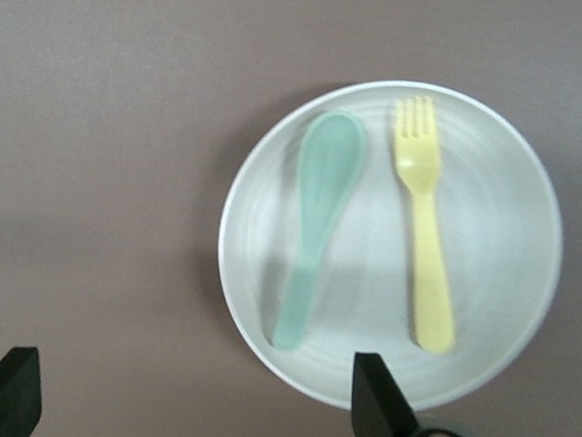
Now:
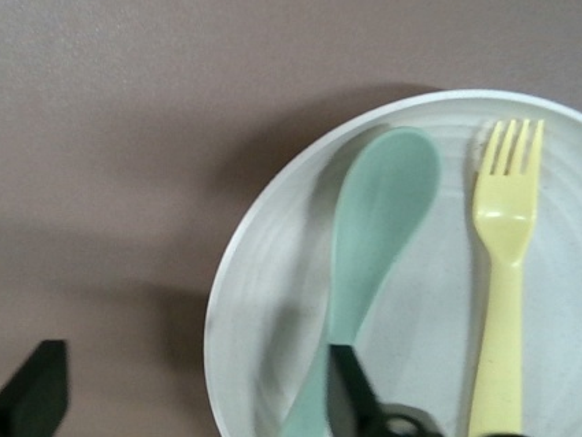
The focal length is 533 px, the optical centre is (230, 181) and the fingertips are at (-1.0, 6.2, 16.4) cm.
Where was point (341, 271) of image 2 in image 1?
[308, 213]
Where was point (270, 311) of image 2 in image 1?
[265, 245]
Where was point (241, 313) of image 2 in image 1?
[245, 249]
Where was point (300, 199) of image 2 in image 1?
[275, 166]
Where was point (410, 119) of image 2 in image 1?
[341, 105]
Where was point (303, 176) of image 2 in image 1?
[272, 151]
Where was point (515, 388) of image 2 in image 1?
[443, 285]
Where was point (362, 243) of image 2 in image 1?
[319, 192]
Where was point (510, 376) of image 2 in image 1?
[438, 277]
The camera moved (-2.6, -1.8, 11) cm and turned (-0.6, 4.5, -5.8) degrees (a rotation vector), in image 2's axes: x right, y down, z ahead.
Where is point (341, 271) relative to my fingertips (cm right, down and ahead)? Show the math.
Same point in image 1: (308, 213)
Lens distortion: small
Without the rotation = (308, 213) rotated by (0.6, -4.5, 5.8) degrees = (262, 213)
Parallax in x = 262 - 341 = -79 px
Pixels from centre = 262 - 230 = 32 px
Depth = (focal length * move right - pixels from centre * move ahead) / parallax = (533 * (-2.6) - 32 * 11) / (-79) = (-1385.8 - 352) / (-79) = -1737.8 / (-79) = 22.0 cm
Right of the camera = (x - centre x) * depth / focal length = (341 - 230) * 22.0 / 533 = 4.6 cm
Down from the camera = (y - centre y) * depth / focal length = (271 - 181) * 22.0 / 533 = 3.7 cm
Offset = (right, down, depth) - fingertips = (4.6, 3.7, 22.0) - (-1.0, 6.2, 16.4) = (5.6, -2.5, 5.6) cm
Would closing now pinch that exact spot? no
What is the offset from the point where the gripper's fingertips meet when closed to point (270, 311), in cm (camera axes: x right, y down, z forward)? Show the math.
Same point in image 1: (265, 245)
Lens distortion: small
Without the rotation = (265, 245) rotated by (0.6, -4.5, 5.8) degrees = (217, 240)
Parallax in y = 240 - 311 = -71 px
Pixels from centre = 240 - 181 = 59 px
Depth = (focal length * move down - pixels from centre * move ahead) / parallax = (533 * (-1.8) - 59 * 11) / (-71) = (-959.4 - 649) / (-71) = -1608.4 / (-71) = 22.7 cm
Right of the camera = (x - centre x) * depth / focal length = (270 - 230) * 22.7 / 533 = 1.7 cm
Down from the camera = (y - centre y) * depth / focal length = (311 - 181) * 22.7 / 533 = 5.5 cm
Offset = (right, down, depth) - fingertips = (1.7, 5.5, 22.7) - (-1.0, 6.2, 16.4) = (2.7, -0.7, 6.3) cm
Would closing now pinch that exact spot? no
